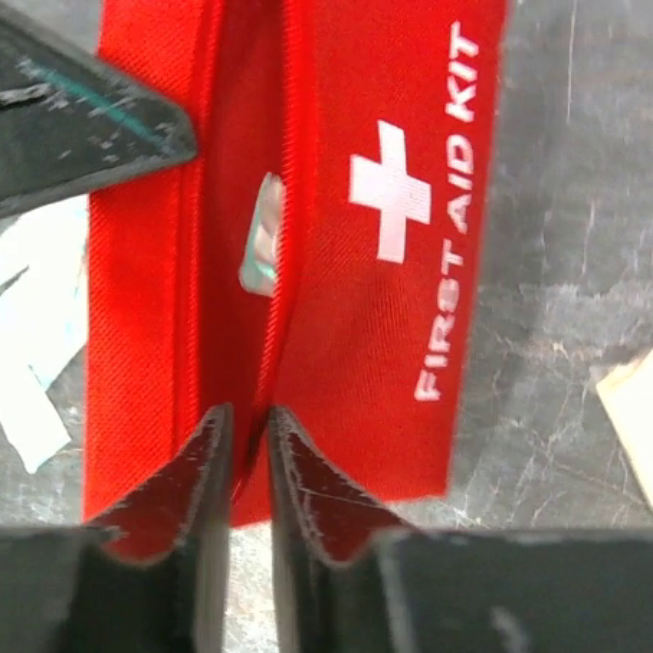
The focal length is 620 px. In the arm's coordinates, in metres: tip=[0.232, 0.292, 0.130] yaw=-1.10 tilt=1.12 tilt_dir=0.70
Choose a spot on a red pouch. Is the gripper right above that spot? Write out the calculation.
Red pouch: at (332, 92)
Going straight down, the gripper lands at: (251, 417)
Offset right in the picture ≈ 0.023 m
Offset up in the picture ≈ 0.080 m
Picture right, in the arm's axes = (cos(yaw), sin(yaw)) = (cos(-1.10), sin(-1.10)) = (0.454, -0.891)
Picture up, in the arm's axes = (-sin(yaw), cos(yaw)) = (0.891, 0.454)
Move = offset right · picture right + offset up · picture up = 0.023 · (0.454, -0.891) + 0.080 · (0.891, 0.454) = (0.082, 0.016) m
New position = tip + move = (0.232, 0.292) + (0.082, 0.016) = (0.314, 0.308) m
Length of the move = √(0.082² + 0.016²) = 0.084 m
Lined up (within 0.02 m)? 0.084 ≥ 0.02, so no
